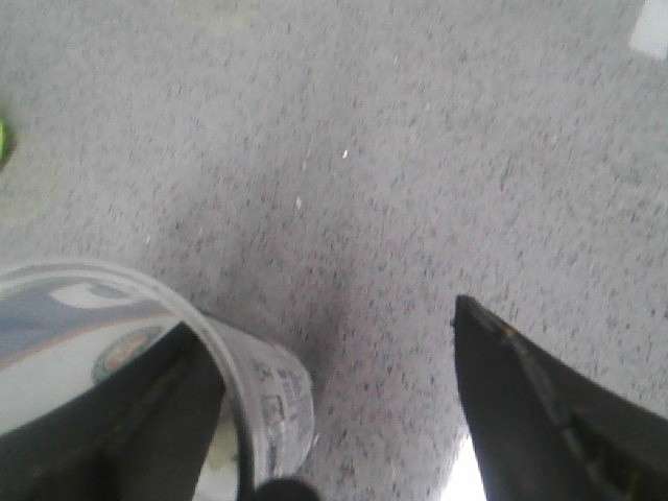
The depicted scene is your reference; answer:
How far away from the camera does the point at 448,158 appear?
0.321 meters

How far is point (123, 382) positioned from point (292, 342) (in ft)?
0.723

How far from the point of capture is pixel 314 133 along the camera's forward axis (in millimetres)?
334

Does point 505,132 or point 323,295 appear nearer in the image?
point 323,295

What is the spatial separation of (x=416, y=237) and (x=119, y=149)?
0.204 metres

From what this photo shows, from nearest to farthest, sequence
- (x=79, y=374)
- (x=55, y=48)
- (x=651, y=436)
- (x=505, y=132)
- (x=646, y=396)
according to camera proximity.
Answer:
(x=651, y=436)
(x=79, y=374)
(x=646, y=396)
(x=505, y=132)
(x=55, y=48)

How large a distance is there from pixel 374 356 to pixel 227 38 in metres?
0.238

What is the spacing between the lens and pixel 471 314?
109 millimetres

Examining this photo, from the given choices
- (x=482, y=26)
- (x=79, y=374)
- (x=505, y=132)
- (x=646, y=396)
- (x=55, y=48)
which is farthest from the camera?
(x=55, y=48)

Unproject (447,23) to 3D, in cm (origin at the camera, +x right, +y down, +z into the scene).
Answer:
(7.6, -13.8, 34.9)

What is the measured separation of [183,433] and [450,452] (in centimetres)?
21.8

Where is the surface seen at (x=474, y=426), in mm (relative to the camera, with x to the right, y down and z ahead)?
(30, 43, 110)

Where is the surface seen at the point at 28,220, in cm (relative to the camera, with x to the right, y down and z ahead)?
(-19.8, -0.4, 33.4)

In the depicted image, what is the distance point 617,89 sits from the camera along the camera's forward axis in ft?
1.069

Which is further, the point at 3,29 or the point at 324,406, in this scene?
the point at 3,29

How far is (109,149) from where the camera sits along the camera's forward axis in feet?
1.126

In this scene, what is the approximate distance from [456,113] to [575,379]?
0.887 feet

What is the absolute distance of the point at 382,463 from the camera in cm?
27.5

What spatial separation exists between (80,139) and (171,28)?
0.101 meters

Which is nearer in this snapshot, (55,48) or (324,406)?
(324,406)

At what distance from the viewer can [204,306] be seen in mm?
308

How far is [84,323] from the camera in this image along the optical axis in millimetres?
124

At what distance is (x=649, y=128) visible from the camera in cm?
31.7
